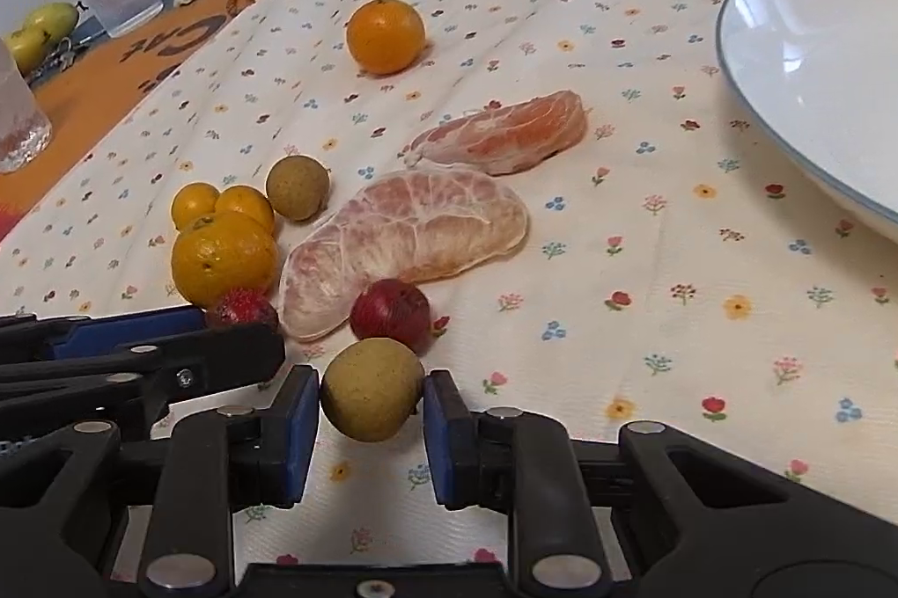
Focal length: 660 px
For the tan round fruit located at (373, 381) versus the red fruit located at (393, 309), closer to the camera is the tan round fruit.
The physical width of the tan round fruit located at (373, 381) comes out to 0.8 in.
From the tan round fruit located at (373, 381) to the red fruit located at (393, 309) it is 2.2 in.
